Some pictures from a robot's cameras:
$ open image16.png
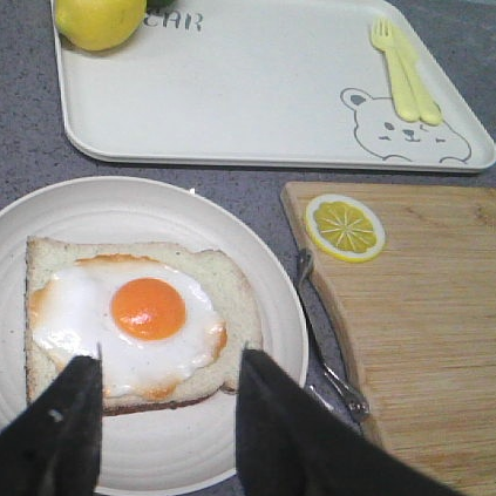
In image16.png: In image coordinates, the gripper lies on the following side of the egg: right.
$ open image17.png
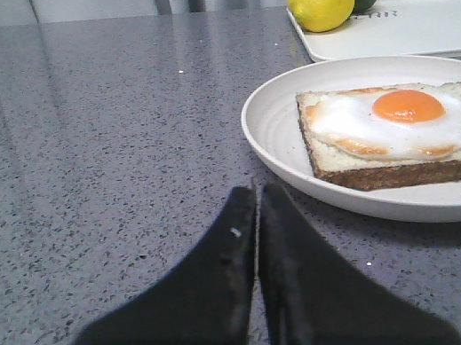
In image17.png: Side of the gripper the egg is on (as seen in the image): right
